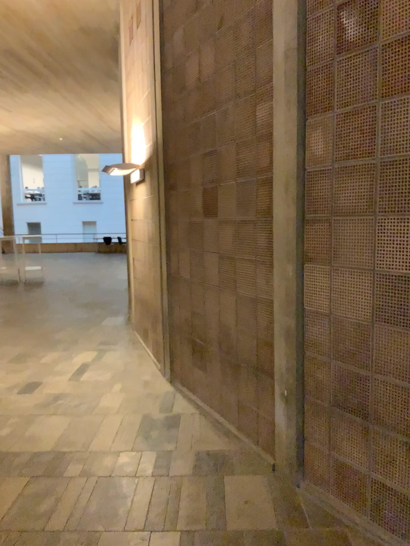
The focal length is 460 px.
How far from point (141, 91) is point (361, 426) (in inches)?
146

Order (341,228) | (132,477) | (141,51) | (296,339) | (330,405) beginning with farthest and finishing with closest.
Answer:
(141,51), (132,477), (296,339), (330,405), (341,228)

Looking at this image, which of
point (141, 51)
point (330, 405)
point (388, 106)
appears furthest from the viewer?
point (141, 51)

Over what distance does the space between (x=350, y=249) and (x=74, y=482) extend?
209 cm

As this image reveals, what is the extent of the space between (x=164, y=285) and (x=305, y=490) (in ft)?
7.56

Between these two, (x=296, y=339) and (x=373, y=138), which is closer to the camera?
(x=373, y=138)

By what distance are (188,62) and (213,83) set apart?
50cm

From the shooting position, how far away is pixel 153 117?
433cm

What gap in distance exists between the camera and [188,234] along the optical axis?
3.80 m

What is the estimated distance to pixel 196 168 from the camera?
3564 mm

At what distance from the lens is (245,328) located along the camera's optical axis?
307cm

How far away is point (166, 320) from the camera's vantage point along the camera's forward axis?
4.36 metres

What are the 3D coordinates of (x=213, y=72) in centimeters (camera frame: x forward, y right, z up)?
(320, 5, 139)

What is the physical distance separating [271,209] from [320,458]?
142 cm

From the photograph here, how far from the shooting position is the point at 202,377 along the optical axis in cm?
372

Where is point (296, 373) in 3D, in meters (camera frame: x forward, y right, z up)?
(2.60, 0.52, -0.58)

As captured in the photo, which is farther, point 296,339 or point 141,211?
point 141,211

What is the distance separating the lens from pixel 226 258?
322 cm

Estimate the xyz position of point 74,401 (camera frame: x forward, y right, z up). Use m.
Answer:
(3.93, -1.13, -1.12)

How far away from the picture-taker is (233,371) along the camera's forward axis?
129 inches

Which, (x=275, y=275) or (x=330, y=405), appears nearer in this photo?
(x=330, y=405)

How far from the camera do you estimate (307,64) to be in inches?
92.4

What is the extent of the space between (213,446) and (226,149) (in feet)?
6.70
